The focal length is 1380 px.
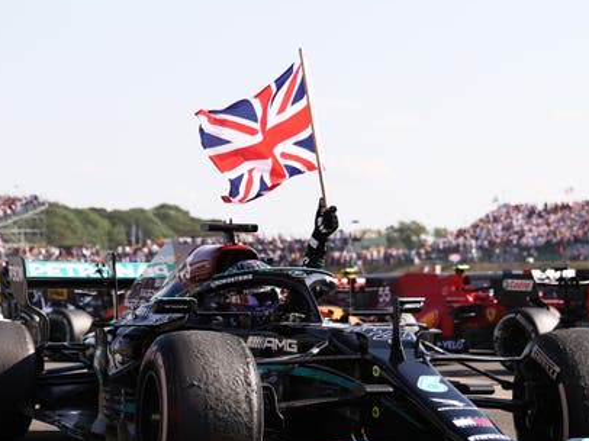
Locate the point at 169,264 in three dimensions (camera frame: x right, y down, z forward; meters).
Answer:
(-0.97, 0.34, 10.66)

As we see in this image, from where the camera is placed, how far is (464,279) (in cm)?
2037

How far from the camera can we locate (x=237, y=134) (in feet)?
52.1

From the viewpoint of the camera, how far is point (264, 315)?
28.0ft

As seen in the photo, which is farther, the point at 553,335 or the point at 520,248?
the point at 520,248

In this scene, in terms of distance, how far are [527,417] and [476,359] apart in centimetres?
49

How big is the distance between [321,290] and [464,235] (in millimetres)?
51465

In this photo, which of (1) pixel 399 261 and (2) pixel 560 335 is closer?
(2) pixel 560 335

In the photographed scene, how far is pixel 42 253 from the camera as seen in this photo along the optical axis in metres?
58.8

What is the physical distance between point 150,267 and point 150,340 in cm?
257

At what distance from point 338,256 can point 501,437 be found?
147ft

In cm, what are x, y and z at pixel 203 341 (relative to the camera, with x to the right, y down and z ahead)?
(-43, 57, 652)

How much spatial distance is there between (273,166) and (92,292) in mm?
3187

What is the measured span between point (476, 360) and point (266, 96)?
362 inches

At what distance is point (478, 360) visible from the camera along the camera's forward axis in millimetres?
7170

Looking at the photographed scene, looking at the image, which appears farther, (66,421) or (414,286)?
(414,286)

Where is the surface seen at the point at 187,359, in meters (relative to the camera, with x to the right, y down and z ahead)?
(-0.49, 0.64, 6.37)

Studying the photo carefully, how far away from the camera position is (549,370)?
23.3 ft

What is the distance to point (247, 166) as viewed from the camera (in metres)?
15.8

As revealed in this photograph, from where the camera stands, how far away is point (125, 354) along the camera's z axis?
8572 mm

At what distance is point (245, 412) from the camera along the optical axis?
6.25 m

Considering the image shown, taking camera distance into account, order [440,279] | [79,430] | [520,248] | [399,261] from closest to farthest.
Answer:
1. [79,430]
2. [440,279]
3. [520,248]
4. [399,261]

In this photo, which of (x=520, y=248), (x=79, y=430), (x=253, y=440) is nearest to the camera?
(x=253, y=440)
